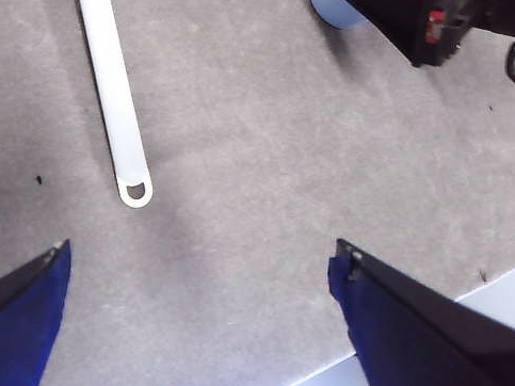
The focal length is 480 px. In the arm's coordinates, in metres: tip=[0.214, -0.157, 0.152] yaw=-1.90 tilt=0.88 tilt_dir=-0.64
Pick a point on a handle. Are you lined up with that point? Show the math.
Handle: pixel (131, 169)
Spot straight below the gripper: (108, 327)
Gap right in the image: about 0.004 m
Gap up in the image: about 0.086 m
Image right, in the arm's axes = (cos(yaw), sin(yaw)) = (cos(-1.90), sin(-1.90)) = (-0.323, -0.946)
Image up, in the arm's axes = (-sin(yaw), cos(yaw)) = (0.946, -0.323)
Move = gap right * image right + gap up * image up = 0.004 * (-0.323, -0.946) + 0.086 * (0.946, -0.323) = (0.080, -0.032) m
Goal = tip + move = (0.214, -0.157) + (0.080, -0.032) = (0.294, -0.189) m
Length of the move = sqrt(0.080^2 + (-0.032)^2) = 0.086 m
Lined up (within 0.02 m)? 0.086 >= 0.02, so no
